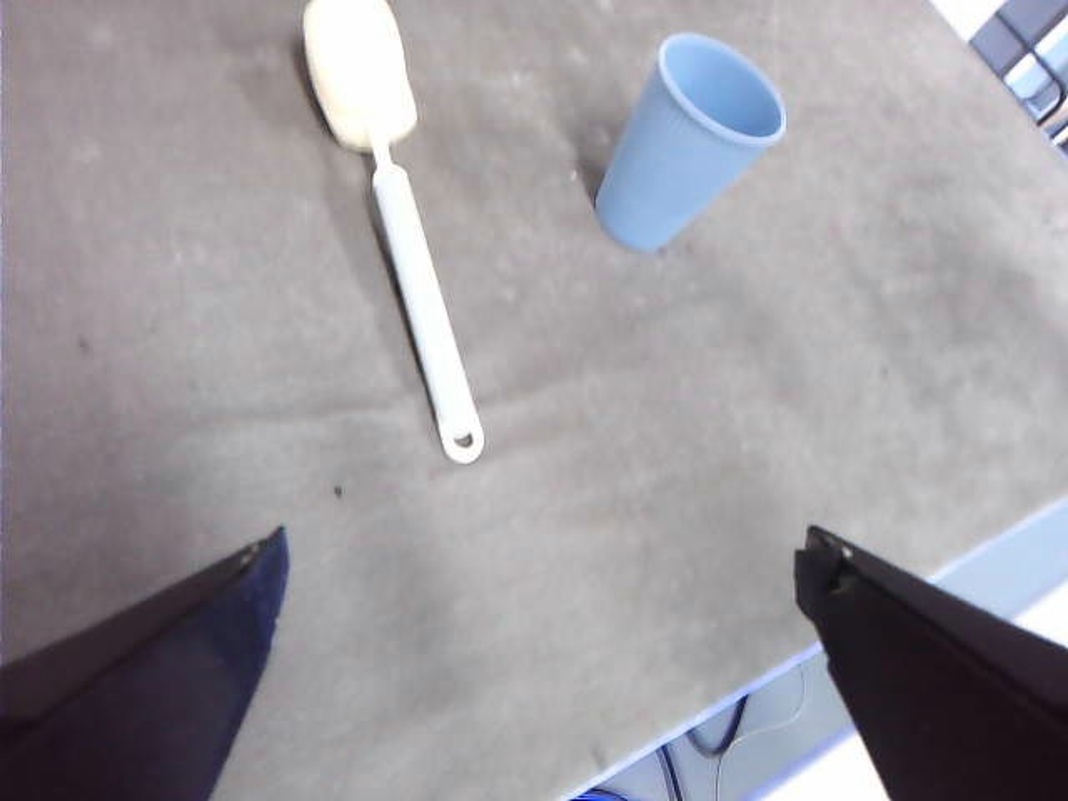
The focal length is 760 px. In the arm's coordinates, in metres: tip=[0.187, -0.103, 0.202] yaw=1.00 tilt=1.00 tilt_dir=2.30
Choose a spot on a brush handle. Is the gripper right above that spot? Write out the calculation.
Brush handle: pixel (421, 291)
Where the gripper would land: (350, 747)
Error right in the image ≈ 0.002 m
Error up in the image ≈ 0.207 m
Image right, in the arm's axes = (cos(yaw), sin(yaw)) = (cos(1.00), sin(1.00)) = (0.540, 0.841)
Image up, in the arm's axes = (-sin(yaw), cos(yaw)) = (-0.841, 0.540)
Move = error right × image right + error up × image up = 0.002 × (0.540, 0.841) + 0.207 × (-0.841, 0.540) = (-0.173, 0.113) m
Target = tip + move = (0.187, -0.103) + (-0.173, 0.113) = (0.014, 0.010) m
Length of the move = √((-0.173)² + 0.113²) = 0.207 m
Lined up (within 0.02 m)? 0.207 ≥ 0.02, so no
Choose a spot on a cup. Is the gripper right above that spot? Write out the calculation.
Cup: pixel (680, 115)
Where the gripper would land: (350, 747)
Error right in the image ≈ 0.112 m
Error up in the image ≈ 0.293 m
Image right, in the arm's axes = (cos(yaw), sin(yaw)) = (cos(1.00), sin(1.00)) = (0.540, 0.841)
Image up, in the arm's axes = (-sin(yaw), cos(yaw)) = (-0.841, 0.540)
Move = error right × image right + error up × image up = 0.112 × (0.540, 0.841) + 0.293 × (-0.841, 0.540) = (-0.186, 0.252) m
Target = tip + move = (0.187, -0.103) + (-0.186, 0.252) = (0.001, 0.149) m
Length of the move = √((-0.186)² + 0.252²) = 0.313 m
Lined up (within 0.02 m)? 0.313 ≥ 0.02, so no
